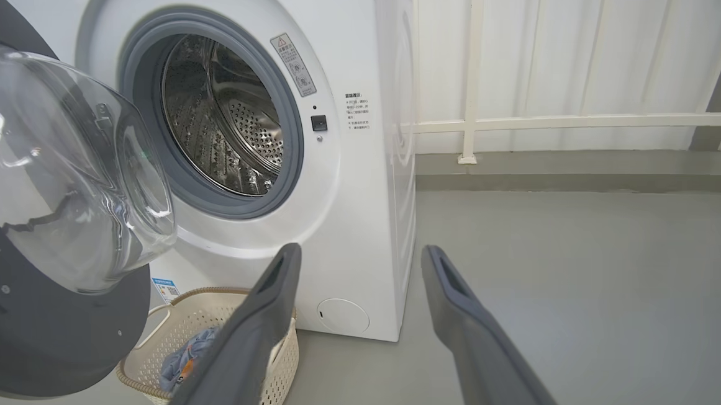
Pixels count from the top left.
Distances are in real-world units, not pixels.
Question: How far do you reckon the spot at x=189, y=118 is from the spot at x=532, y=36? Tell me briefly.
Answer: 42.9 inches or so.

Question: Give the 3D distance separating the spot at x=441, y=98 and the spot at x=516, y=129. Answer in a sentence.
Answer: It's about 11.8 inches.

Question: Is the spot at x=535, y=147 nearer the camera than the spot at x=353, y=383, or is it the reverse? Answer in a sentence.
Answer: The spot at x=353, y=383 is in front.

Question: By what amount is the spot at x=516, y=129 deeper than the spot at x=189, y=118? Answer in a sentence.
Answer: I'd say 22.6 inches.

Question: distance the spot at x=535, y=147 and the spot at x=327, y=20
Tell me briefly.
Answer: About 47.1 inches, straight-line.

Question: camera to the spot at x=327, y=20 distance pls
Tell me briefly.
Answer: Approximately 13.8 inches.

